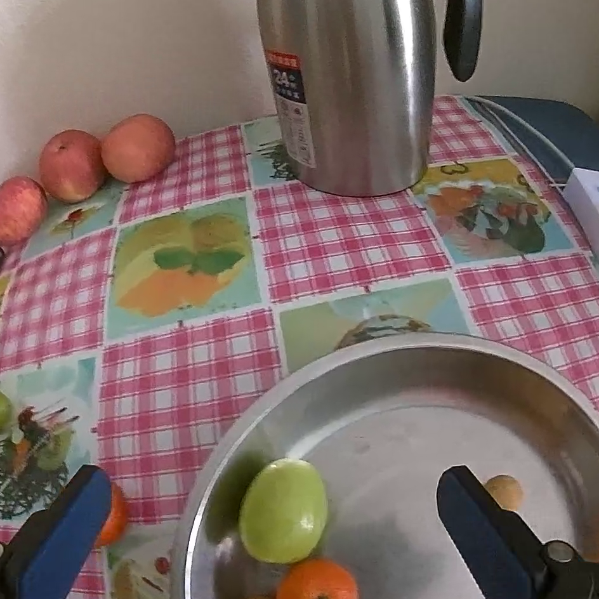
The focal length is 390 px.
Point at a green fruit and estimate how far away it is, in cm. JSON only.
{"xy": [282, 519], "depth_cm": 15.6}
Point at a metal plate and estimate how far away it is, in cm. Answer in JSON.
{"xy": [388, 413], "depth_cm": 19.8}
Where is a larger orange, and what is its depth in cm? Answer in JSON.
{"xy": [317, 593], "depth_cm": 14.2}
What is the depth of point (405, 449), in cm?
19.0
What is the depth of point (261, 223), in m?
0.278
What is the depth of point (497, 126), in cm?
29.8
